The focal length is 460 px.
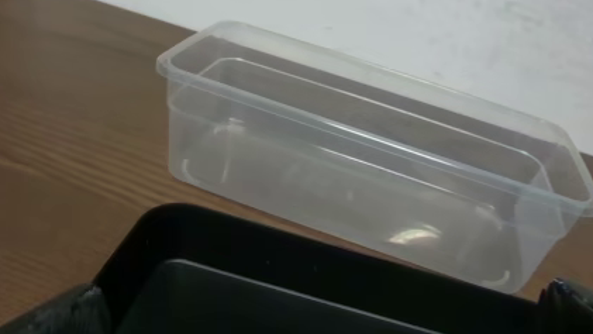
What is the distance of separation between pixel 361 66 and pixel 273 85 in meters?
0.085

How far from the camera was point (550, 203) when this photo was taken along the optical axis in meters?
0.282

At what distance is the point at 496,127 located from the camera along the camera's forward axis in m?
0.385

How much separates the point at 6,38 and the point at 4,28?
0.028 meters

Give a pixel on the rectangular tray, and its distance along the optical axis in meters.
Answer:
[295,326], 0.284 meters

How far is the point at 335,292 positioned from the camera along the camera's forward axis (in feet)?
0.981

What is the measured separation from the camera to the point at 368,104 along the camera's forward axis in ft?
1.372

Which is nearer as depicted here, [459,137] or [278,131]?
[278,131]

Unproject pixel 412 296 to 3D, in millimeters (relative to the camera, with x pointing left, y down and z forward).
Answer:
(-74, 82, 292)

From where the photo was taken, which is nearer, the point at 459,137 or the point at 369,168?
the point at 369,168

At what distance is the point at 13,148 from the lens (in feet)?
1.209

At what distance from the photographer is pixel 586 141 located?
1.883 ft

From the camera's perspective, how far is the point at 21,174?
1.139 ft

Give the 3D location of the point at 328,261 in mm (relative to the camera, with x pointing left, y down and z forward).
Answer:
(-21, 59, 290)

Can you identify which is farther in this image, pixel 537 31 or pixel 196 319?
pixel 537 31

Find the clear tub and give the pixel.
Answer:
[378,157]

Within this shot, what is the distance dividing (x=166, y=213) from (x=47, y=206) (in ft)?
0.330

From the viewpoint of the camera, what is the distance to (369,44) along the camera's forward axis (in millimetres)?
581

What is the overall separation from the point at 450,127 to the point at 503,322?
17.5 centimetres
